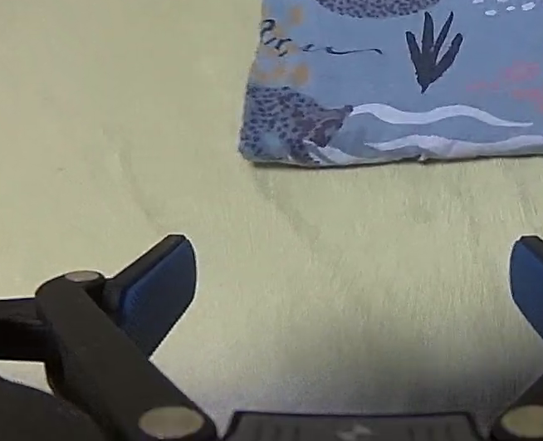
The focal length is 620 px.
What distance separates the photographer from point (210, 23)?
0.466m

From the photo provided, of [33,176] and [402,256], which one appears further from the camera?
[33,176]

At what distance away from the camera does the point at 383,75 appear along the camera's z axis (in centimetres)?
37.1

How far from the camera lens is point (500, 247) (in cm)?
32.1

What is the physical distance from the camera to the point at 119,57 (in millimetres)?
463

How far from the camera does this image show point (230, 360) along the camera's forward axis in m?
0.320

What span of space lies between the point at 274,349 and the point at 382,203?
0.103 metres

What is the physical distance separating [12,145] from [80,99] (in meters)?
0.063

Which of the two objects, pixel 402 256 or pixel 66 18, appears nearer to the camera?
pixel 402 256

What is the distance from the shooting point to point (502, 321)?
0.303m

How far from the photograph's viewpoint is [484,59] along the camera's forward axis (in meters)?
0.361

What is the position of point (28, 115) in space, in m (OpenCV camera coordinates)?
(-0.187, -0.073, 0.444)

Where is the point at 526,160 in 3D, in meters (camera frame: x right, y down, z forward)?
(0.151, -0.033, 0.346)

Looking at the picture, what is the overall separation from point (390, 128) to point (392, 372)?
0.142 m

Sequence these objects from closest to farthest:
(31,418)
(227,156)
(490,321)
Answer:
1. (31,418)
2. (490,321)
3. (227,156)

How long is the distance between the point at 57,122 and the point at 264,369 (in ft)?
0.789

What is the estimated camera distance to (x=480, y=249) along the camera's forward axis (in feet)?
1.059

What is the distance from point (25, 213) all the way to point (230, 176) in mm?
142

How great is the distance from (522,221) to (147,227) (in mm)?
218

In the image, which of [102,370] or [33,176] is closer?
[102,370]

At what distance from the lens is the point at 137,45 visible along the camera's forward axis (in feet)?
1.536

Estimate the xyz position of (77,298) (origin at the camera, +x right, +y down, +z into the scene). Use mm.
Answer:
(-32, 14, 98)

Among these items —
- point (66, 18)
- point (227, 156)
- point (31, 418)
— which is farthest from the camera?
point (66, 18)
